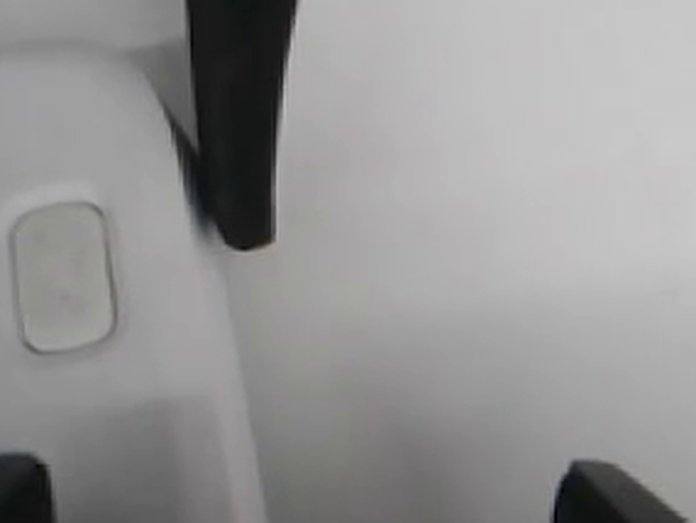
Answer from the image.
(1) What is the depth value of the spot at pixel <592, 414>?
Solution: It's about 15.4 cm away.
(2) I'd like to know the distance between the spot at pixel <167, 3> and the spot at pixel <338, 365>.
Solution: About 5.9 cm.
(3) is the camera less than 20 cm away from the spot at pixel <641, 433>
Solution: yep
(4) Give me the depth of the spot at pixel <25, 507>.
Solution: 10.4 cm from the camera.
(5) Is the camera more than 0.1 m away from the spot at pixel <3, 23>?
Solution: yep
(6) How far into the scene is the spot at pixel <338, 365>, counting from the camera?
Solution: Roughly 15.8 cm.
